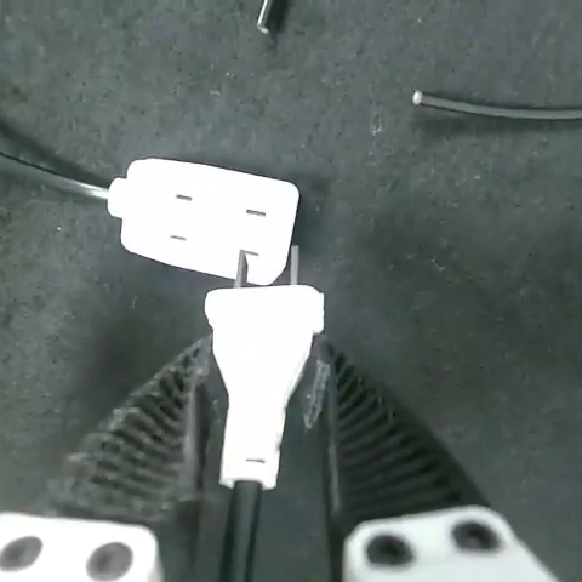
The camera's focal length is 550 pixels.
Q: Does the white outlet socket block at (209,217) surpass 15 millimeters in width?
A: Yes.
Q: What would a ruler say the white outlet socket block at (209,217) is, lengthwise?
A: The estimate for the length of the white outlet socket block at (209,217) is 57 millimeters.
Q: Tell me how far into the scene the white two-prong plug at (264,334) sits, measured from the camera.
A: Measured from the camera, the white two-prong plug at (264,334) is 117 millimeters away.
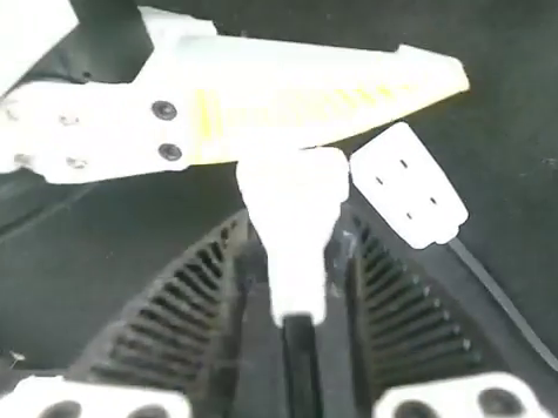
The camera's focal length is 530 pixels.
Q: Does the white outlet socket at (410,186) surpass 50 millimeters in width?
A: No.
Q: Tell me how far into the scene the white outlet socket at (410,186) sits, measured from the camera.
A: Measured from the camera, the white outlet socket at (410,186) is 217 millimeters away.
